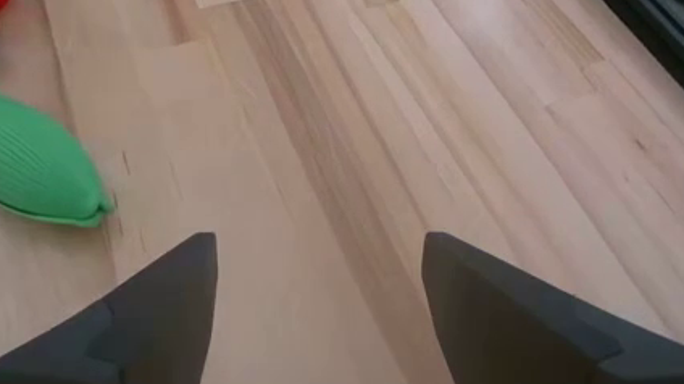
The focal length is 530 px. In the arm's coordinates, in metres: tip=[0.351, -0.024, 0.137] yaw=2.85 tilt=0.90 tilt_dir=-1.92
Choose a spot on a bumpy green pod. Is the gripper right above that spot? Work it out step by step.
Bumpy green pod: at (18, 157)
Spot straight below the gripper: (276, 370)
Gap right in the picture ≈ -0.120 m
Gap up in the picture ≈ 0.084 m
Picture right, in the arm's axes = (cos(yaw), sin(yaw)) = (cos(2.85), sin(2.85)) = (-0.958, 0.287)
Picture up, in the arm's axes = (-sin(yaw), cos(yaw)) = (-0.287, -0.958)
Move = gap right × picture right + gap up × picture up = -0.120 × (-0.958, 0.287) + 0.084 × (-0.287, -0.958) = (0.091, -0.115) m
Target = tip + move = (0.351, -0.024) + (0.091, -0.115) = (0.442, -0.139) m
Length of the move = √(0.091² + (-0.115)²) = 0.147 m
Lined up (within 0.02 m)? 0.147 ≥ 0.02, so no
